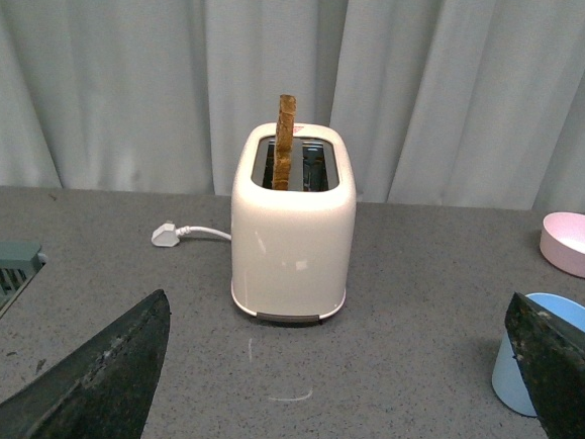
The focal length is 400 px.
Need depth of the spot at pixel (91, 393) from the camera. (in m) About 0.067 m from the camera.
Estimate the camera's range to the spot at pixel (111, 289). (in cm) Depth: 50.7 cm.
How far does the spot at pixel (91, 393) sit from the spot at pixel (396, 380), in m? Around 0.395 m, point to point.
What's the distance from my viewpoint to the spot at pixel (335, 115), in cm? About 62.9 cm from the camera.
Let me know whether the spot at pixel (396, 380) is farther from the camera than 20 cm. Yes
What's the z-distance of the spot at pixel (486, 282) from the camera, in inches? About 21.6 in.
